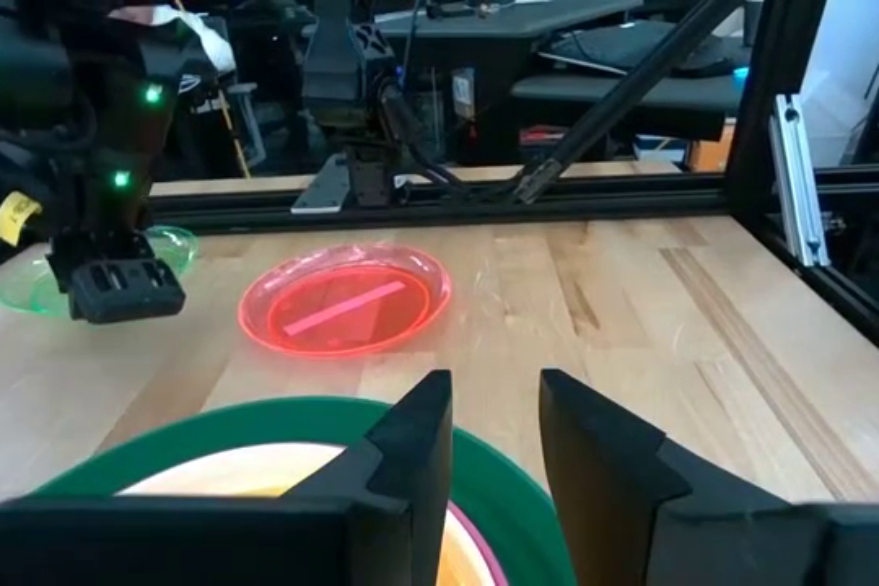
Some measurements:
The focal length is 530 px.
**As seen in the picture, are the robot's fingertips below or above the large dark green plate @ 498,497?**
In the picture, the robot's fingertips are above the large dark green plate @ 498,497.

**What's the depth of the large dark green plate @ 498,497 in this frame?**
The large dark green plate @ 498,497 sits about 22.2 centimeters away.

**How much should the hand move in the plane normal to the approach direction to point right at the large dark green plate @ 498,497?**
In gripper coordinates, pointing the fingers straight at the large dark green plate @ 498,497 calls for a shift of 1.3 centimeters right and 10.0 centimeters down.

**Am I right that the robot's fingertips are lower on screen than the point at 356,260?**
Yes.

